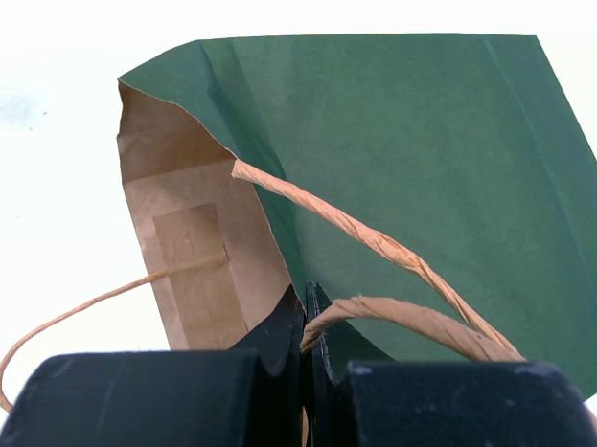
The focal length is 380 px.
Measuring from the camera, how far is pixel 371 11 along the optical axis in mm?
367

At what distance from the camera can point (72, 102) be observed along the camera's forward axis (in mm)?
340

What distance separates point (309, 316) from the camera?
10.6cm

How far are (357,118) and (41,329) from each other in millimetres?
297

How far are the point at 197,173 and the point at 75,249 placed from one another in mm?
167

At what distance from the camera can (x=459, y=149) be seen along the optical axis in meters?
0.271

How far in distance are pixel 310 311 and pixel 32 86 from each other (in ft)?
1.205

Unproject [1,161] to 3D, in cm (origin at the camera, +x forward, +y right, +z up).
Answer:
(33.0, -25.7, 5.4)

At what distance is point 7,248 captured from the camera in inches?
12.50

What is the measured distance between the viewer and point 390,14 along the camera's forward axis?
0.367 meters

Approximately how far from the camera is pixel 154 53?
35.1 centimetres

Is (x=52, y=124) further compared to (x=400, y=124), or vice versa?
(x=52, y=124)

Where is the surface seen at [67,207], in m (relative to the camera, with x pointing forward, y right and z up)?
(0.325, -0.197, 0.014)

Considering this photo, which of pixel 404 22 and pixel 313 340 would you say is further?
pixel 404 22

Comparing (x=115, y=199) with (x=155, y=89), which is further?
(x=115, y=199)

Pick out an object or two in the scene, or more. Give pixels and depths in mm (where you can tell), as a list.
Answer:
- green wall [424, 147]: 264 mm
- string handle [397, 314]

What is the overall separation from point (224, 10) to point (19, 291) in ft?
1.013

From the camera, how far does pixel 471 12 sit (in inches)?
14.64
